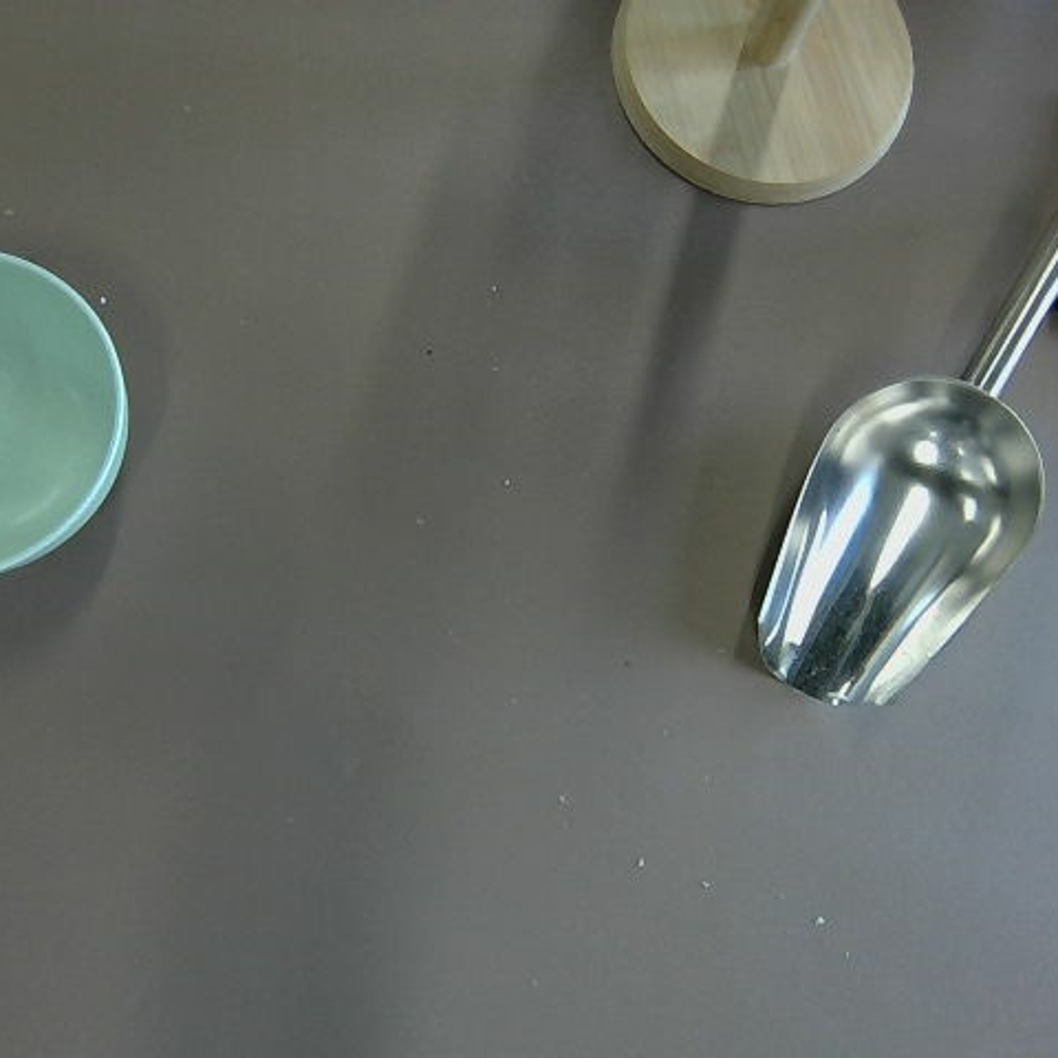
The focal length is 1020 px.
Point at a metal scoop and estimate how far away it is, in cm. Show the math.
Pixel: (915, 512)
Opposite edges: (872, 395), (1032, 527)
Apparent size = √((1032 - 872)² + (527 - 395)²) = 207 px
True size ≈ 8.8 cm
Depth = focal length × true size / apparent size = 1020 × 8.8 / 207 = 43.4 cm
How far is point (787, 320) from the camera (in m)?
0.485
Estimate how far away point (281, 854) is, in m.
0.424
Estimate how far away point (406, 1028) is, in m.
0.416
